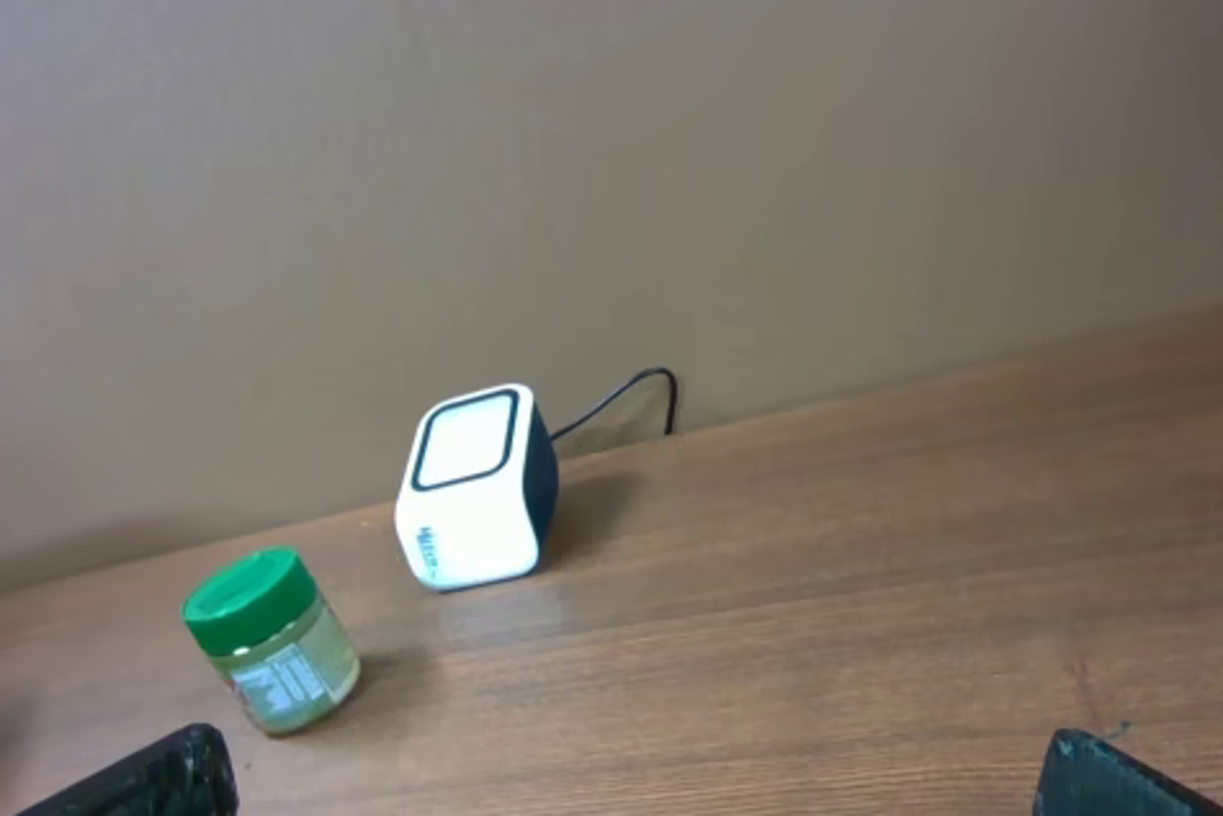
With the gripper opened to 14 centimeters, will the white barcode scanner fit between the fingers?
Yes.

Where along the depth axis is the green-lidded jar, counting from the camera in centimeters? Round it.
43 centimeters.

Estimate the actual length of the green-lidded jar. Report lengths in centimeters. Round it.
10 centimeters.

